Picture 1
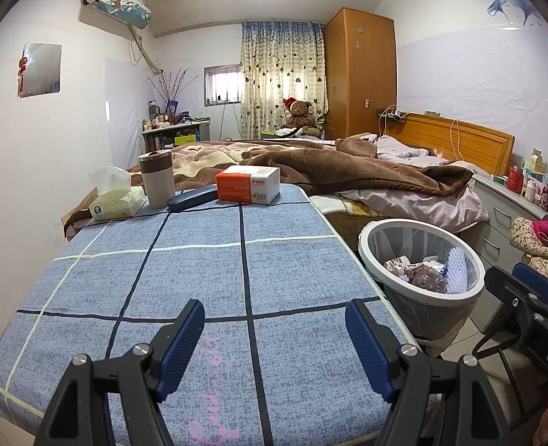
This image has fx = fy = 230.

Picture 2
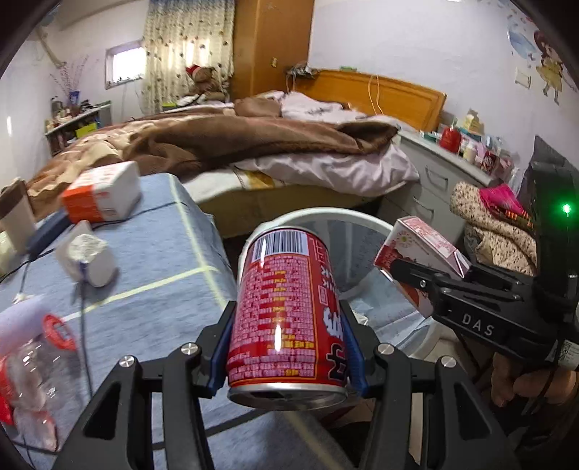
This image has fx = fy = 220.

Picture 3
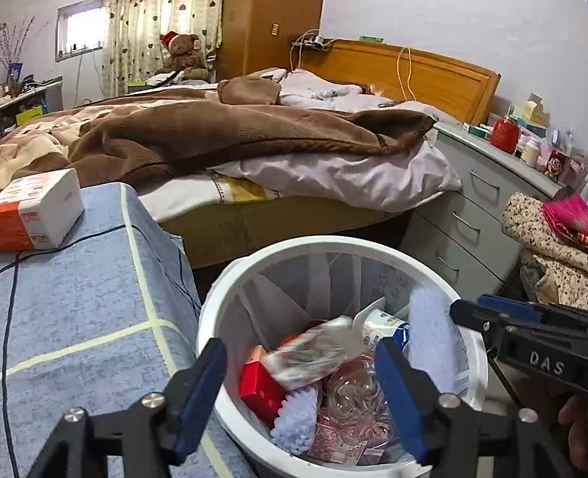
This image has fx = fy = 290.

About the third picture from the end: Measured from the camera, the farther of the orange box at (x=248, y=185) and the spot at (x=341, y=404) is the orange box at (x=248, y=185).
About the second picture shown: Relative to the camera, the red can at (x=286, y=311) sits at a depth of 8.0 centimeters.
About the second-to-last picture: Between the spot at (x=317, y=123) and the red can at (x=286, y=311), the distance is 84.5 centimeters.
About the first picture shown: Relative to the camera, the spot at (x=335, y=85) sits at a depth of 215.3 centimeters.
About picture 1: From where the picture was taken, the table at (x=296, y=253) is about 34.2 centimeters away.
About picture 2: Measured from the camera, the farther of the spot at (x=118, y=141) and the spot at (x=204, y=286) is the spot at (x=118, y=141).
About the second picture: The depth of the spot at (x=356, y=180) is 68.8 centimeters.
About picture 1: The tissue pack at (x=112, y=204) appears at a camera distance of 46.2 centimeters.
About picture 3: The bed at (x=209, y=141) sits 60.9 centimeters from the camera.
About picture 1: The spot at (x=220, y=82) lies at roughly 245.7 centimeters from the camera.
